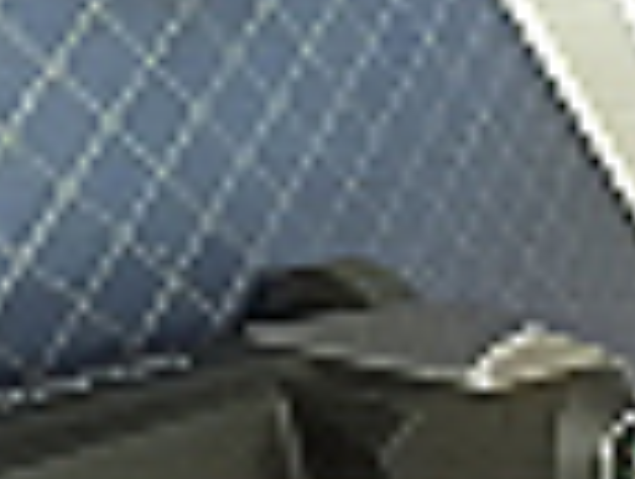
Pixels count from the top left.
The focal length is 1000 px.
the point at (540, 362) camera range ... 0.517 m
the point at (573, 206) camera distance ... 1.023 m
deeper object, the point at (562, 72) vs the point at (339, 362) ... The point at (562, 72)
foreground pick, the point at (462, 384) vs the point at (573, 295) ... The point at (462, 384)
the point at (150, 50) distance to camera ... 0.644 m
